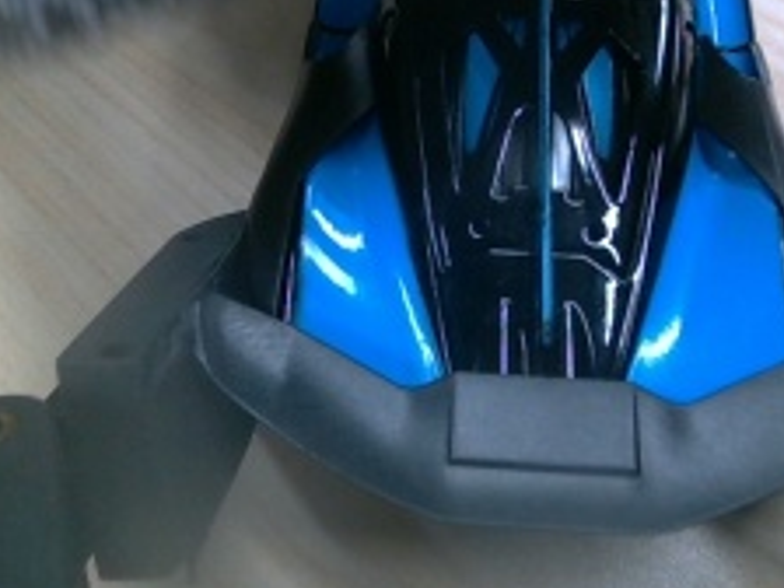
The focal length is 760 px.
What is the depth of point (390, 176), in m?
0.078
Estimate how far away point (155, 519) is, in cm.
6.7
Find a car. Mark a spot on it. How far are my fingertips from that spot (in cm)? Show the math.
Where the fingertips would meet: pixel (510, 260), depth ≈ 11.2 cm
Car: pixel (519, 313), depth ≈ 7.0 cm
Ahead = object depth - fingertip depth = 7.0 - 11.2 = -4.2 cm
Right of the fingertips ≈ -0.3 cm
Down from the fingertips ≈ 0.2 cm
Straight-line distance = sqrt(ahead^2 + right^2 + down^2) = sqrt((-4.2)^2 + (-0.3)^2 + 0.2^2) = 4.2 cm
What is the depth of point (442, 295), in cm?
7.2
